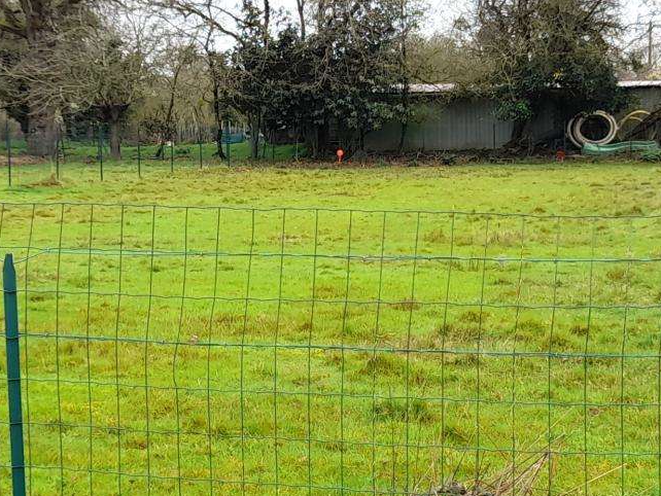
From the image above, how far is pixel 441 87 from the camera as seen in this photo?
31550 millimetres

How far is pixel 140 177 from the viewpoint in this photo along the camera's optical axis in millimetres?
22634

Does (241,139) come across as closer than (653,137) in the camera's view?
No

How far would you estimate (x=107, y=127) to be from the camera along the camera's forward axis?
35641mm

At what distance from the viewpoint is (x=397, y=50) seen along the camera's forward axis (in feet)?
97.4

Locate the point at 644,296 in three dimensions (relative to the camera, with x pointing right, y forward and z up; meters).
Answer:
(2.76, 8.14, -0.43)

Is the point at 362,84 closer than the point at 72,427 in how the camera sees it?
No

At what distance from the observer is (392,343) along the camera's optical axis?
687cm

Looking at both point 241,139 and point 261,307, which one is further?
point 241,139

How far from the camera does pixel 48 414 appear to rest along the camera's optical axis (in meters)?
5.54

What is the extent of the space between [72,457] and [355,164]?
24288 millimetres

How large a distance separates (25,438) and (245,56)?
25152 millimetres

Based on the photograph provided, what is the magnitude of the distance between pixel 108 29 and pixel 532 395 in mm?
26759

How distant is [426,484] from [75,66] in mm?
26892

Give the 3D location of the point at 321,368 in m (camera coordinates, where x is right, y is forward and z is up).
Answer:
(-0.06, 6.40, -0.82)

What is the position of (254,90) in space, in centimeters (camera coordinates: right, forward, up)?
(-237, 2984, 498)

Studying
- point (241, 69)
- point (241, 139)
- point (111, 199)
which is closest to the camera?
point (111, 199)

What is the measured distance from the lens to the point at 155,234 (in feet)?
41.4

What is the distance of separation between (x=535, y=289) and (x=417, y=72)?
2261 cm

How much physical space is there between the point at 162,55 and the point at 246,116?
11.4 ft

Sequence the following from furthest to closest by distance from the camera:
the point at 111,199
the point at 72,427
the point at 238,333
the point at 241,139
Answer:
the point at 241,139 > the point at 111,199 > the point at 238,333 > the point at 72,427

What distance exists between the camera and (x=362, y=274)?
9358 mm

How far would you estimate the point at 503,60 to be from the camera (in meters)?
29.3
